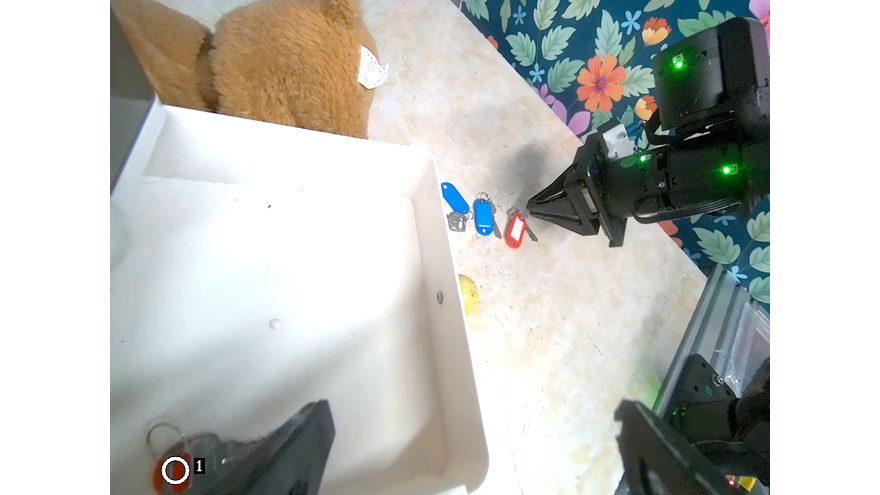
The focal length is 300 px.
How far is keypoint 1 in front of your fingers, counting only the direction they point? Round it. It's 2 cm.
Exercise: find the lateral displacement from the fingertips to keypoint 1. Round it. 14 cm left, roughly.
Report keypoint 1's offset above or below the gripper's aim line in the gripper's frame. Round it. Approximately 6 cm down.
